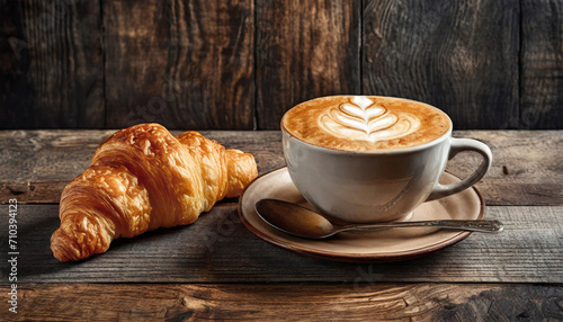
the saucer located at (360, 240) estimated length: 14 centimetres
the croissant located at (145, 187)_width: 6 centimetres
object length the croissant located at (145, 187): 14 centimetres
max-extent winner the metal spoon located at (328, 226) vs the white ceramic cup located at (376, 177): the metal spoon
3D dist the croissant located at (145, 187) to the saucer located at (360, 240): 14 centimetres
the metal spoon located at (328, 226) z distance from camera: 49 centimetres
